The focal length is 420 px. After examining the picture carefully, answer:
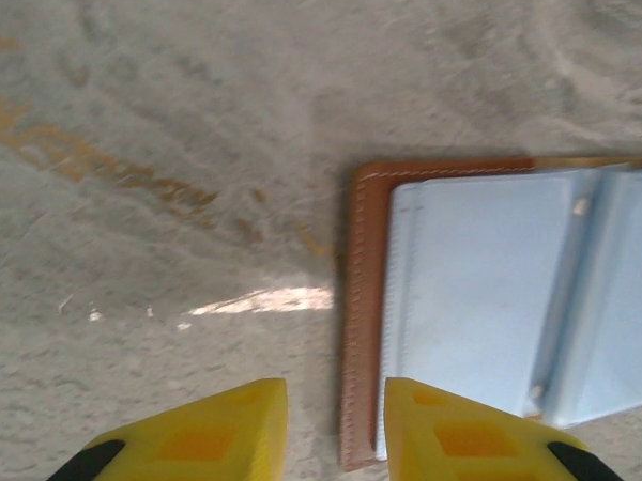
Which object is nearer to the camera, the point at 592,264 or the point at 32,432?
the point at 32,432

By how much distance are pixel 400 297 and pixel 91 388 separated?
3.53 inches

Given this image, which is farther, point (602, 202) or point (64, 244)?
point (602, 202)

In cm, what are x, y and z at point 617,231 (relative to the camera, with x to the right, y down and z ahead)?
(9.5, -0.3, 13.1)

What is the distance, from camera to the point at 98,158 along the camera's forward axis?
0.314 ft

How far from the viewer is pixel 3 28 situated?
0.274 ft

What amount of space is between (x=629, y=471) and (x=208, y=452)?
0.233 meters

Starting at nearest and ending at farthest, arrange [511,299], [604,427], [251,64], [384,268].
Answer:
[251,64]
[384,268]
[511,299]
[604,427]

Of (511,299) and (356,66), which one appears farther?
(511,299)

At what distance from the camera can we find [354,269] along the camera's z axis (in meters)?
0.116

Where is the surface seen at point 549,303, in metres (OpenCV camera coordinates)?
(0.079, 0.022, 0.142)

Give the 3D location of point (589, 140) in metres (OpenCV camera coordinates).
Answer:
(0.084, -0.031, 0.129)

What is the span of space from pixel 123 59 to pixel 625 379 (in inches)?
7.77

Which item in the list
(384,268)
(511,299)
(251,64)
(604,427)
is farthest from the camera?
(604,427)

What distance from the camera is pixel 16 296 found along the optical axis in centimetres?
10.1

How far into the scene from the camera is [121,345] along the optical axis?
112mm

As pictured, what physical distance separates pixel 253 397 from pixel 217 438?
11 mm

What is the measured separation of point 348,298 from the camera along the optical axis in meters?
0.122

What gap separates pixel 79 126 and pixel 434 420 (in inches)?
3.68

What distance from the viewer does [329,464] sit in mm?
148

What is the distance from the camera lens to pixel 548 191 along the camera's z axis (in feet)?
0.425

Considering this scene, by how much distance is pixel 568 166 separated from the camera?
13.0cm

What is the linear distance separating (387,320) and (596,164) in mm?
85
